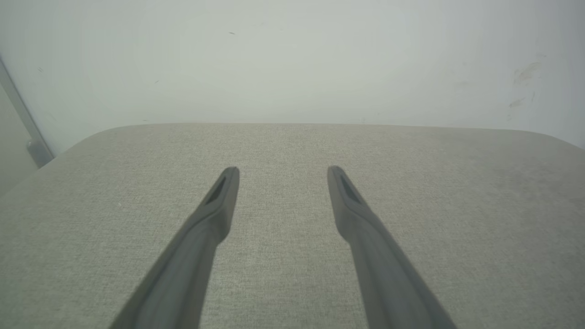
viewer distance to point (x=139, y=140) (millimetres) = 400
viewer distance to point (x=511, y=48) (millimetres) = 587
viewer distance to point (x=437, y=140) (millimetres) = 421
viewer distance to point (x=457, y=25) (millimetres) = 554
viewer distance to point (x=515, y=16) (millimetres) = 545
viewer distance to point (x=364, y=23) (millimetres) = 545
